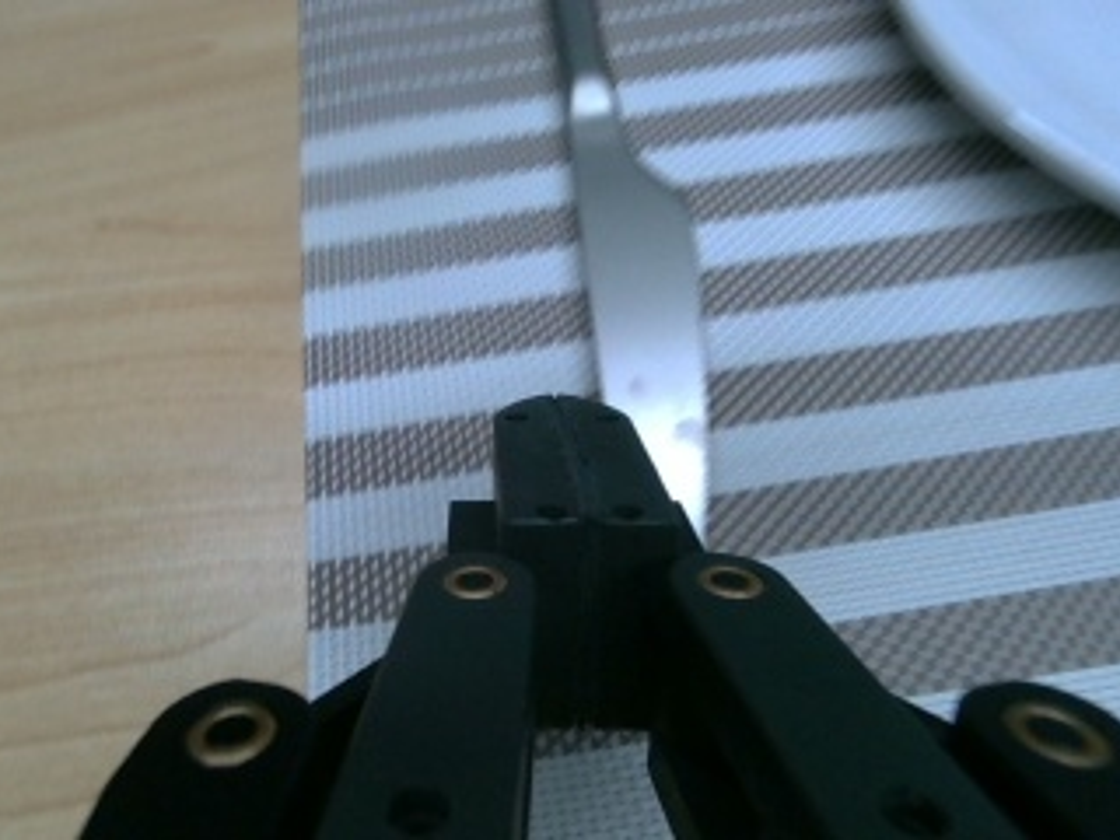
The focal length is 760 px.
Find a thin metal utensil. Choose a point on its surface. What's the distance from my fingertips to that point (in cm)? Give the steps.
Where the fingertips would meet: at (545, 471), depth ~ 11.4 cm
Thin metal utensil: at (642, 271), depth ~ 14.4 cm
Forward = object depth - fingertip depth = 14.4 - 11.4 = 3.0 cm
Right of the fingertips ~ 2.1 cm
Down from the fingertips ~ -3.6 cm
Straight-line distance = sqrt(forward**2 + right**2 + down**2) = sqrt(3.0**2 + 2.1**2 + (-3.6)**2) = 5.1 cm
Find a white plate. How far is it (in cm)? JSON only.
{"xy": [1083, 75], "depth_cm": 15.1}
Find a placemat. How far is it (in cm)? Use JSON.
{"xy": [967, 334], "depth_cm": 13.2}
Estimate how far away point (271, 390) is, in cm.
14.1
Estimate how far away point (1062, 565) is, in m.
0.112
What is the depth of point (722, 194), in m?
0.153
